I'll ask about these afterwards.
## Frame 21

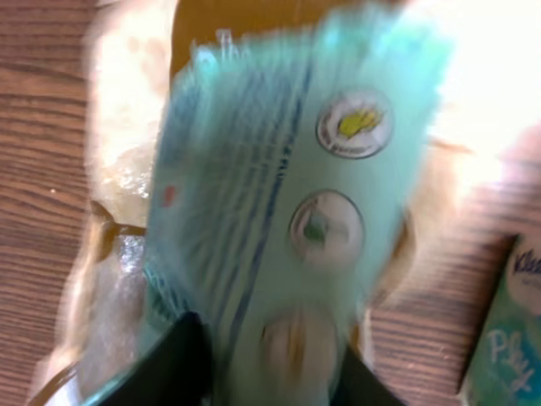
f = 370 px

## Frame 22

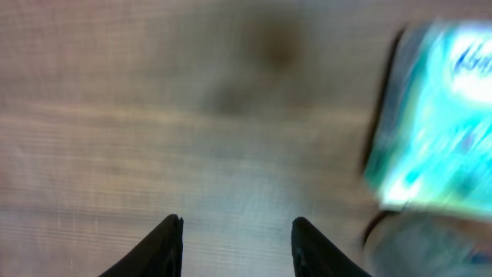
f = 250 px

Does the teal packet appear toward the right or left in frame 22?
right

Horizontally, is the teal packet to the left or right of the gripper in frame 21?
right

